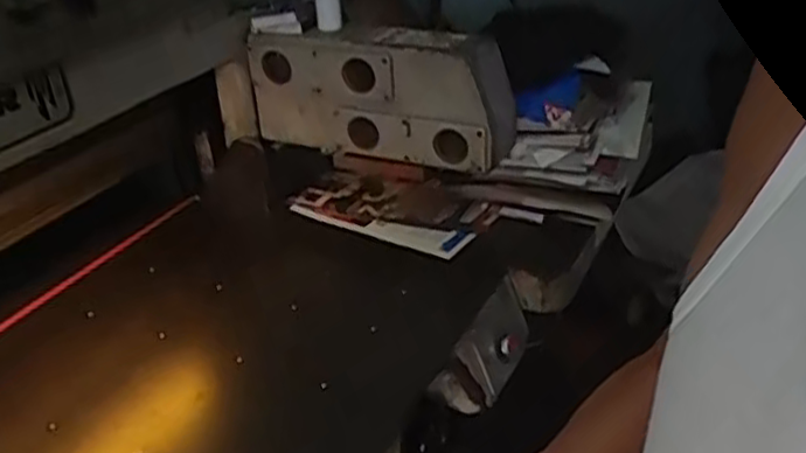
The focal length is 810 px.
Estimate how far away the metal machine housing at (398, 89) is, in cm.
114.5
